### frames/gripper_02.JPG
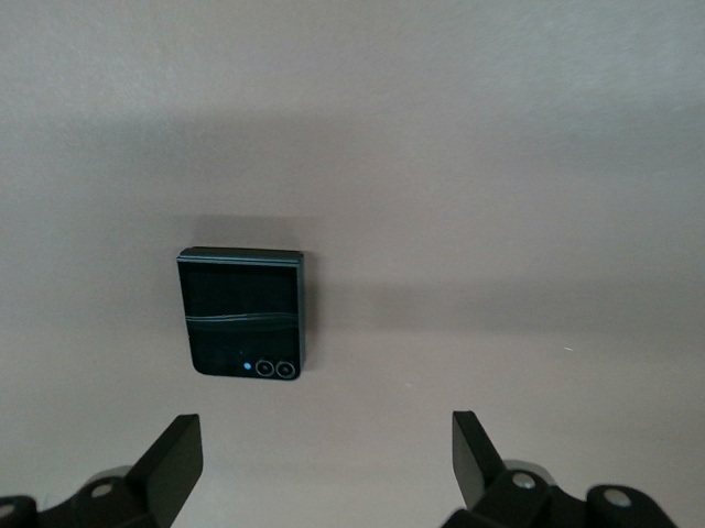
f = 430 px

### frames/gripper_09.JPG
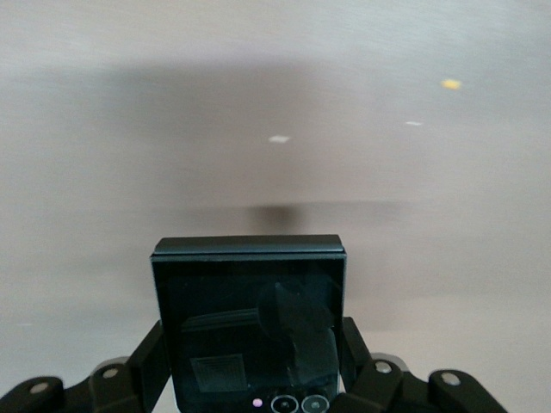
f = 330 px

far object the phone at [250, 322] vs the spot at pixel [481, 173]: the spot at pixel [481, 173]
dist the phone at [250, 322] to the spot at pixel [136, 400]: 5.1 cm
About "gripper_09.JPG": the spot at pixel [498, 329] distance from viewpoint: 19.8 cm
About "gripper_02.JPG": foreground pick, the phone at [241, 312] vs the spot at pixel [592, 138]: the spot at pixel [592, 138]
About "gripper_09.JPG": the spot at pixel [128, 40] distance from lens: 14.6 cm
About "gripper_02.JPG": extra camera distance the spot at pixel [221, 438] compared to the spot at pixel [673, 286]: 6.5 cm
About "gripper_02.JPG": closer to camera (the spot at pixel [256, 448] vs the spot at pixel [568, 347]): the spot at pixel [568, 347]
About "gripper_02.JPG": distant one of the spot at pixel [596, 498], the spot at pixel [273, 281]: the spot at pixel [273, 281]
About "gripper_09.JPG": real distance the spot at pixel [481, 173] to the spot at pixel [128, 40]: 17.6 cm
